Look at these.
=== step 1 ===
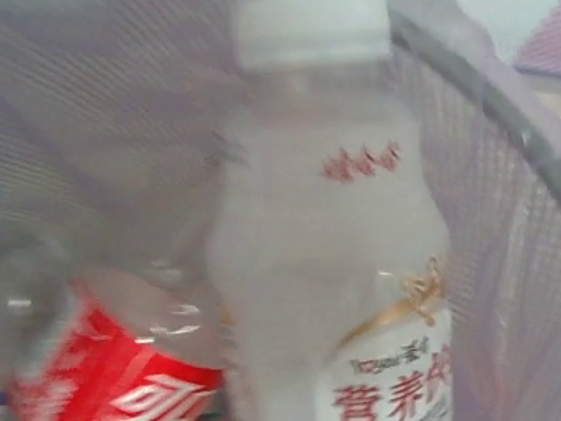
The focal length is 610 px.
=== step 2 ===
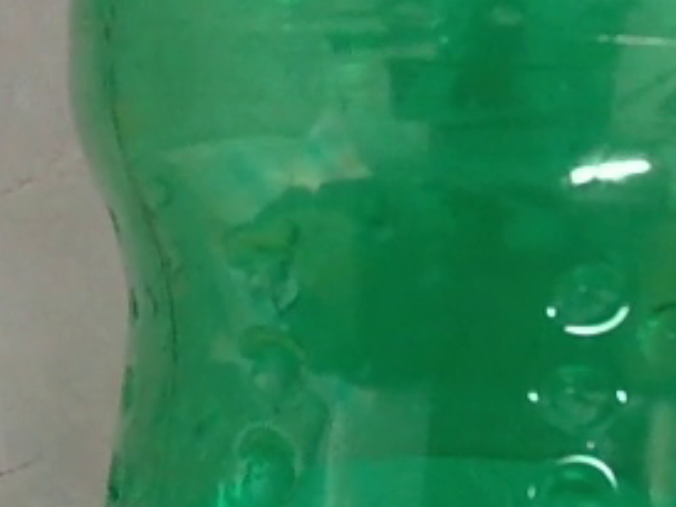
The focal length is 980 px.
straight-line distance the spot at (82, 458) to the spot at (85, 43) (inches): 2
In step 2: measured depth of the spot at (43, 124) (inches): 5
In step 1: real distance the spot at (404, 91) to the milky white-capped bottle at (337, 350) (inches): 3
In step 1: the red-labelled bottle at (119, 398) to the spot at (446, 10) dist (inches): 6
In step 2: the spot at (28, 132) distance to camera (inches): 5
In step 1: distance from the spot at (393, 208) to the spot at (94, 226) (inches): 7
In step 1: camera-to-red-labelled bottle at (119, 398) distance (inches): 8
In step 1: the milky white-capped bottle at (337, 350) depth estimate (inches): 6
